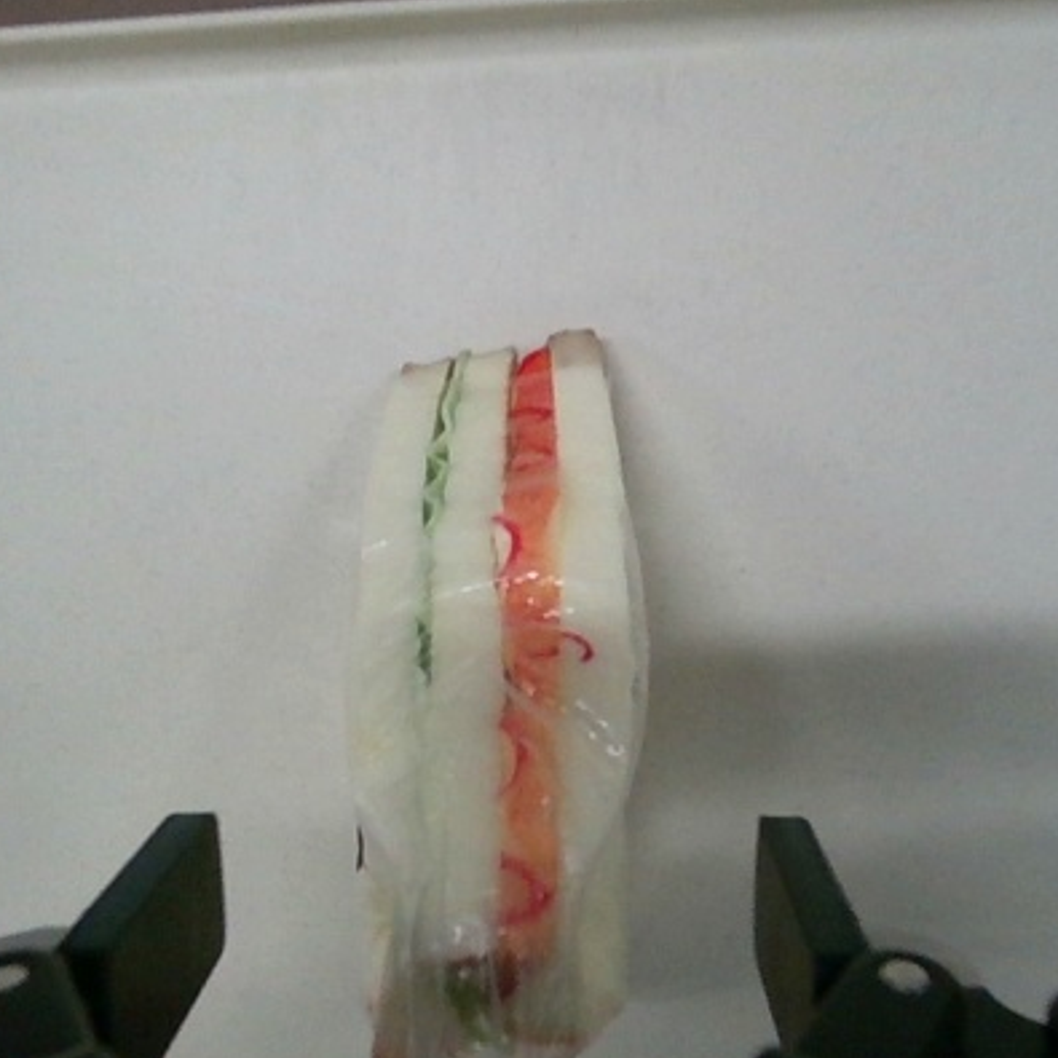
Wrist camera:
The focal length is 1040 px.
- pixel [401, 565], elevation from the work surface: 4 centimetres.
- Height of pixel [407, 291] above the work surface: 0 centimetres.
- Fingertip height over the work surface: 8 centimetres.
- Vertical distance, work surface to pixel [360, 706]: 6 centimetres.
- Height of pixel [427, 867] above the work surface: 9 centimetres.
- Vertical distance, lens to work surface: 24 centimetres.
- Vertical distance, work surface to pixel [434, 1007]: 10 centimetres.
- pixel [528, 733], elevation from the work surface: 7 centimetres.
